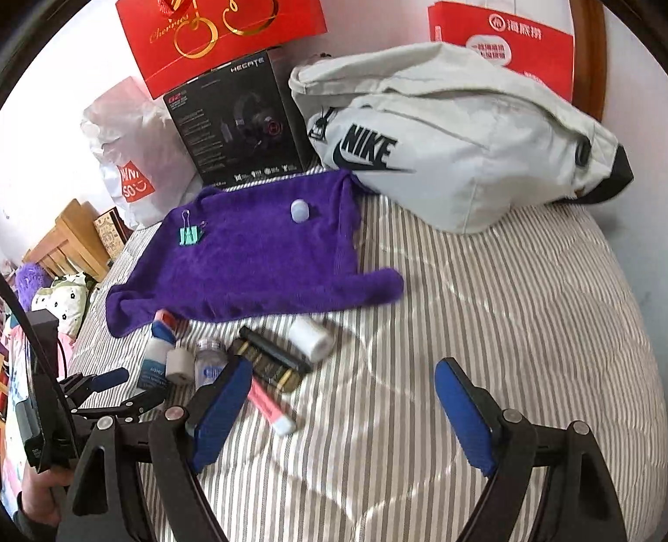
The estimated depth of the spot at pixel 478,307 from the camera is 22.4cm.
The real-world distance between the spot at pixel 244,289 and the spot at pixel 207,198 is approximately 21.3cm.
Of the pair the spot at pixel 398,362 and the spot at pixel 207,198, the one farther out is the spot at pixel 207,198.
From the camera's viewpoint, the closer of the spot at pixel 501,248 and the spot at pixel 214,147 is the spot at pixel 501,248.
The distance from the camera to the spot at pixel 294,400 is 20.6cm.
